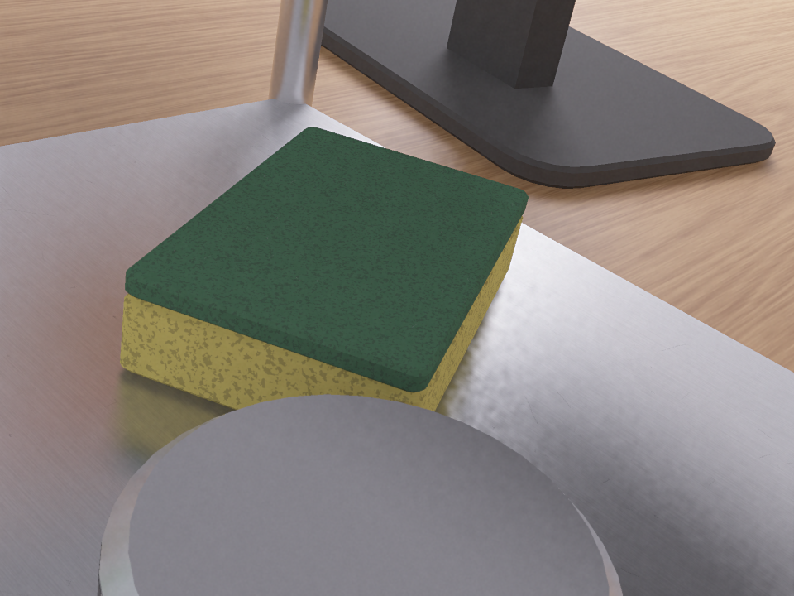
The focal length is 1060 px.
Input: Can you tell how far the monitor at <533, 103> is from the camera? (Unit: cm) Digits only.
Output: 49.2
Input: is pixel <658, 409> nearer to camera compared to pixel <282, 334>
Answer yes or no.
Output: no
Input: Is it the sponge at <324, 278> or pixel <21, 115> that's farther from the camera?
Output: pixel <21, 115>
